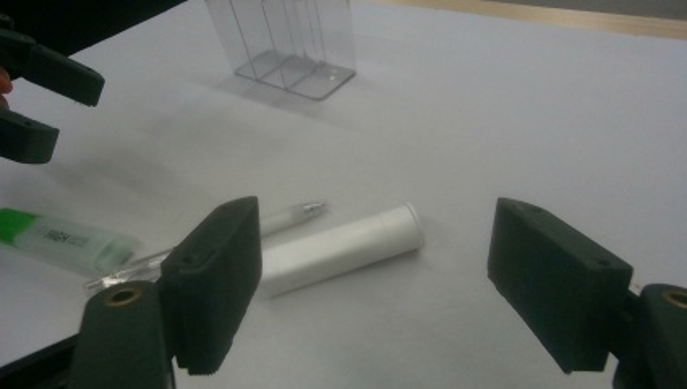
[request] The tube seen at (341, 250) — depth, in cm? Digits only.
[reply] 18.1
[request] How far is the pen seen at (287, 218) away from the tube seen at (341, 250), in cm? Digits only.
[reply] 5.5
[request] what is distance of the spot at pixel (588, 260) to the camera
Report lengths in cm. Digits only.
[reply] 6.7
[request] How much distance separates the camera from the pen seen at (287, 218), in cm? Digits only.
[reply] 22.2
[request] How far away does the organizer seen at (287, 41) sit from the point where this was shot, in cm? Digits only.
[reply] 28.7
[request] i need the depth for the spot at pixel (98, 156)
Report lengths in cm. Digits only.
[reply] 30.4
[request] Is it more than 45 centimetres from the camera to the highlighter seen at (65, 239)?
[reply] no
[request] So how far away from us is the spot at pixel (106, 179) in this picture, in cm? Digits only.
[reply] 28.1
